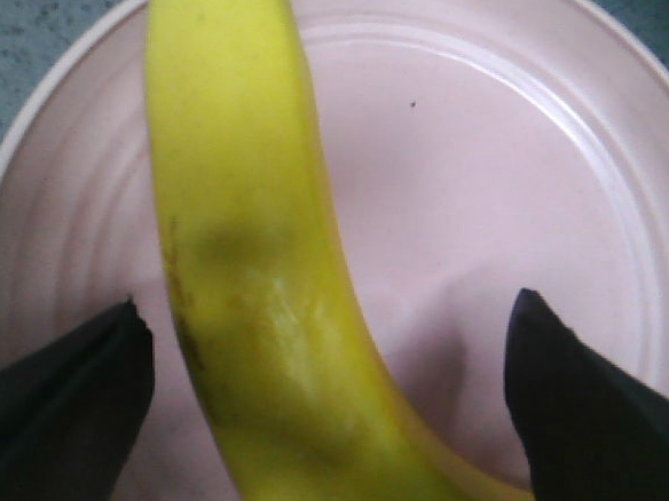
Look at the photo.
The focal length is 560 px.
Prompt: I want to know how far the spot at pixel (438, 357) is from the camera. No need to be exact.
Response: 16cm.

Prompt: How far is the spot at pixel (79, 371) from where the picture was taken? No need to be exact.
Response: 8cm.

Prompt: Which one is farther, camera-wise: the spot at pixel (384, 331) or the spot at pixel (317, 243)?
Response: The spot at pixel (384, 331).

